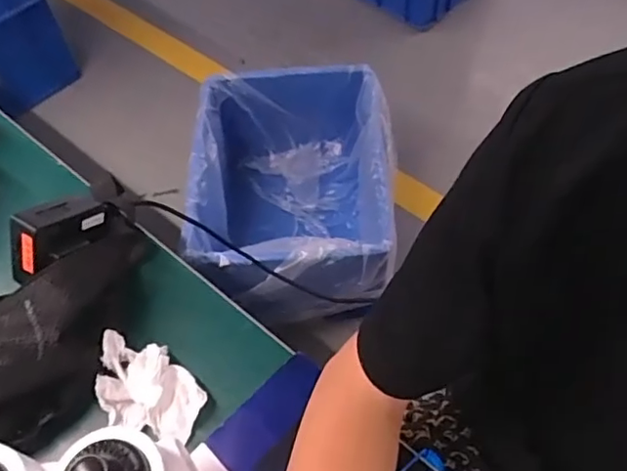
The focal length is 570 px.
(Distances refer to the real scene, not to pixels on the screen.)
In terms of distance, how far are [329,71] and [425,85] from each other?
1.591 ft

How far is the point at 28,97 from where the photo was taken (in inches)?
67.96

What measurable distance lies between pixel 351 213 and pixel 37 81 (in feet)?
3.320

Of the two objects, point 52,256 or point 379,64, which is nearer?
point 52,256

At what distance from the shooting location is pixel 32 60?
5.333 feet

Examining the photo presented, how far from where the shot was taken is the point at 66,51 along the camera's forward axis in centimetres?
166.9

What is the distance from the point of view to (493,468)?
0.490 m

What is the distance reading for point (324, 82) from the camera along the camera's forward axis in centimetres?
142.7

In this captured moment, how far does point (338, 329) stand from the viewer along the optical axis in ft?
4.219

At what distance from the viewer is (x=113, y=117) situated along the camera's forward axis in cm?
180.1

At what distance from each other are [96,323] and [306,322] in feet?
2.530

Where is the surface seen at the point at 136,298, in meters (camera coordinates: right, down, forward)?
(-0.166, 0.059, 0.538)

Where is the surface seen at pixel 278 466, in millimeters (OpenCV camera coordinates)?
(-27, 183, 453)

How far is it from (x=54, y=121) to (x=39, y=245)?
143.5cm

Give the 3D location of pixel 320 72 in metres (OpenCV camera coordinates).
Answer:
(0.018, -0.397, 1.398)

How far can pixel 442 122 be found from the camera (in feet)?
5.898

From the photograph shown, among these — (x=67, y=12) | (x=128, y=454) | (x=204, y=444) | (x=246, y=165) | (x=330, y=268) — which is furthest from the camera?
(x=67, y=12)

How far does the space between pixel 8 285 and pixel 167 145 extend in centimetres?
133.1

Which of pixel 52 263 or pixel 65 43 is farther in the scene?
pixel 65 43

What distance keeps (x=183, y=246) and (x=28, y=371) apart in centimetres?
71.5

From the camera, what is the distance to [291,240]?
3.854ft

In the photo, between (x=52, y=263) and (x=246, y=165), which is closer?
(x=52, y=263)

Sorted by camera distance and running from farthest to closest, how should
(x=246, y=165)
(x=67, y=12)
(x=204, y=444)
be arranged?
1. (x=67, y=12)
2. (x=246, y=165)
3. (x=204, y=444)
